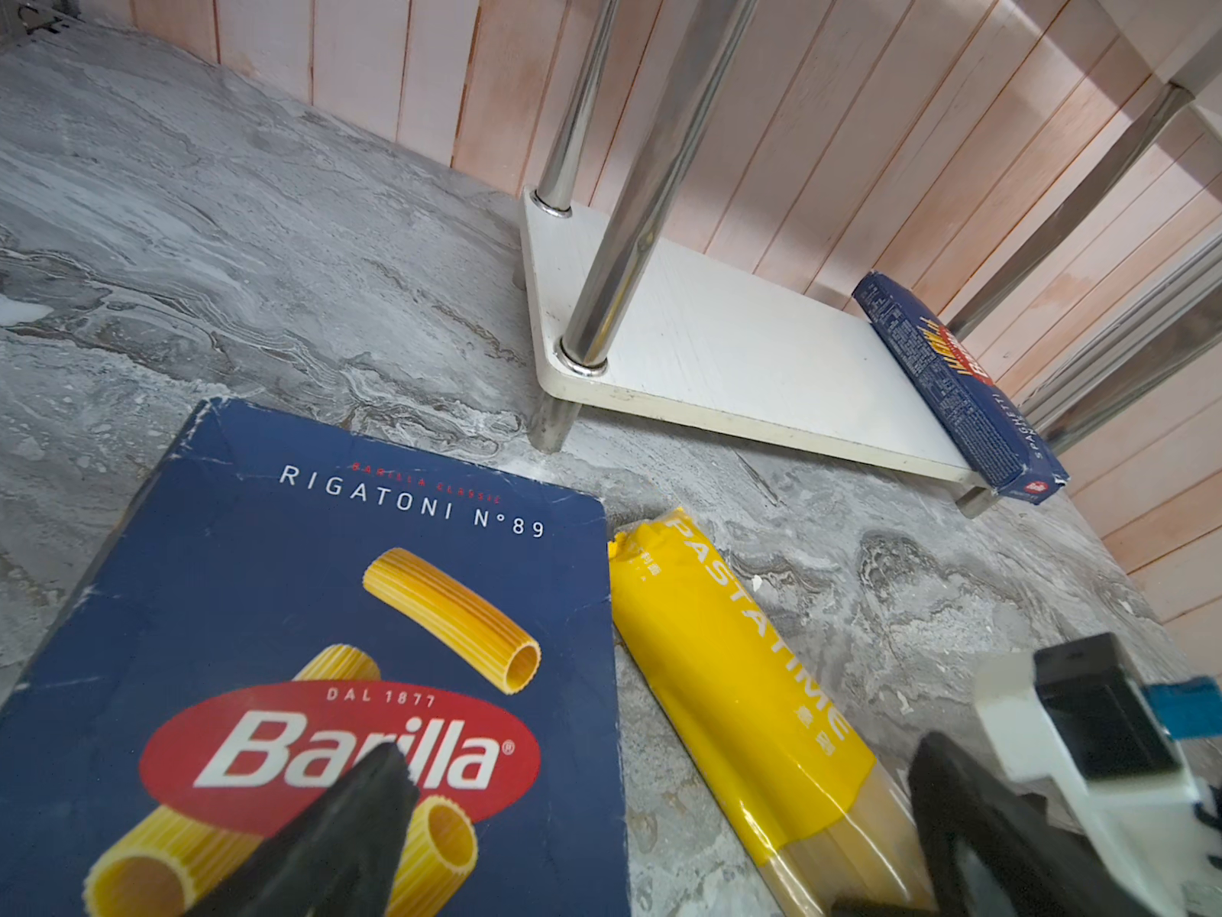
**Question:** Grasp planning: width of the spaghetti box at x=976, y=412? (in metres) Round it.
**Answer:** roughly 0.06m

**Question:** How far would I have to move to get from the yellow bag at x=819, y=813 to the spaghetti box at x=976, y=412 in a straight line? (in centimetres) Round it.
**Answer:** roughly 36cm

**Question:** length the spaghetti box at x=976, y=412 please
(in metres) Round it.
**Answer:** roughly 0.27m

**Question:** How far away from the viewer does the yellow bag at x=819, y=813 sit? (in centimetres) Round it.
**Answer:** roughly 21cm

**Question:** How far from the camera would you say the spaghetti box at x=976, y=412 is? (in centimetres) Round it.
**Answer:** roughly 45cm

